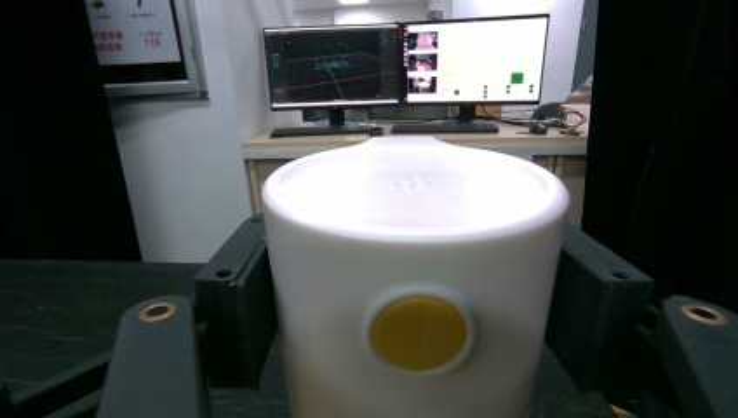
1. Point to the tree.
tree not found
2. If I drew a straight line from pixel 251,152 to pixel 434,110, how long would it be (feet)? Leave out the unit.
2.8
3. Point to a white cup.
416,288
